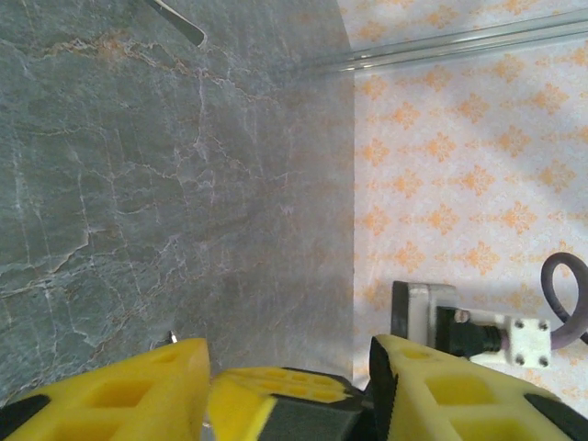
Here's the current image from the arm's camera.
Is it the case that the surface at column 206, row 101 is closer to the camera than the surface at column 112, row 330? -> no
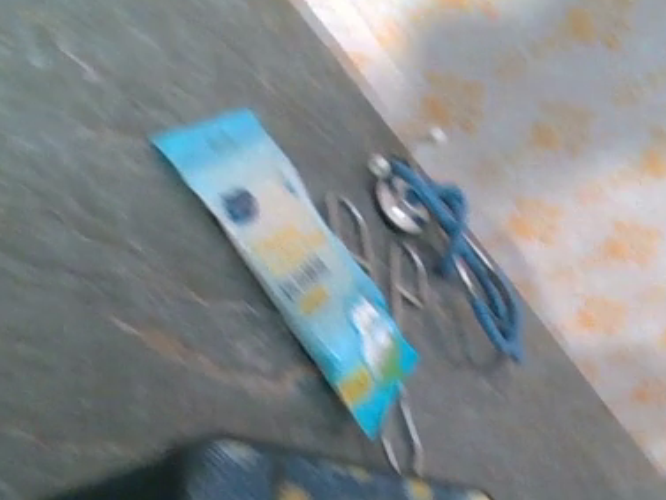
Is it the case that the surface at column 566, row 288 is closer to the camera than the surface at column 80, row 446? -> no
